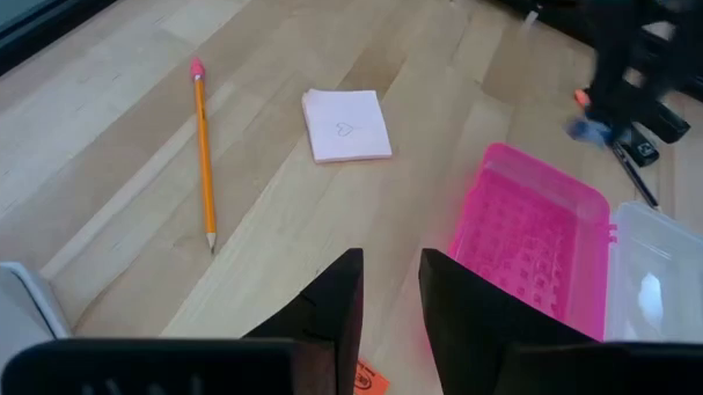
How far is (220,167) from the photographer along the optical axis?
324 mm

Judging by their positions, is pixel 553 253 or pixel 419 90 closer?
pixel 553 253

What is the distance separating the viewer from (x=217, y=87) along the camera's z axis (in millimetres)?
365

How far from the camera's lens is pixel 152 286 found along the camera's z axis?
0.27 m

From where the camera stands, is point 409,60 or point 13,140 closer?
point 13,140

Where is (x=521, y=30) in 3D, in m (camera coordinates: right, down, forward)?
(0.244, -0.239, 0.533)

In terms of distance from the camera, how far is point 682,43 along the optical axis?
0.643 feet

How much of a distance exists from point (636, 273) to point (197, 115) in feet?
1.46

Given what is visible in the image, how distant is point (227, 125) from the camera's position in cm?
34.6

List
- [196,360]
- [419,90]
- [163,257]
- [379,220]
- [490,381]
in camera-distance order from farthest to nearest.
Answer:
[419,90]
[379,220]
[163,257]
[490,381]
[196,360]

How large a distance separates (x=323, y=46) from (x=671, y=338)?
45.2cm

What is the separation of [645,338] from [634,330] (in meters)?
0.01

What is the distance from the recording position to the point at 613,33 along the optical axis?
216 mm

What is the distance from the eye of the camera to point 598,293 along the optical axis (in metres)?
0.32

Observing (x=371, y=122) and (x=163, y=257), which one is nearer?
(x=163, y=257)

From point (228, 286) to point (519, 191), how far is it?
29.1 centimetres

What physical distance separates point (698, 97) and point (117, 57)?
76.9cm

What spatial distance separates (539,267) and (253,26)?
38.7cm

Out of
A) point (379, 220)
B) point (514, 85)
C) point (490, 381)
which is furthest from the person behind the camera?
point (514, 85)

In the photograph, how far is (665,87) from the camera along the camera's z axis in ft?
0.70

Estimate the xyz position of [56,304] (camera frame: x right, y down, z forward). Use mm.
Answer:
(-192, 69, 242)

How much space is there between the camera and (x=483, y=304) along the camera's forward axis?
7.0 centimetres

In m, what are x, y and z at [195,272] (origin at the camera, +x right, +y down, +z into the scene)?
(-0.116, 0.056, 0.277)
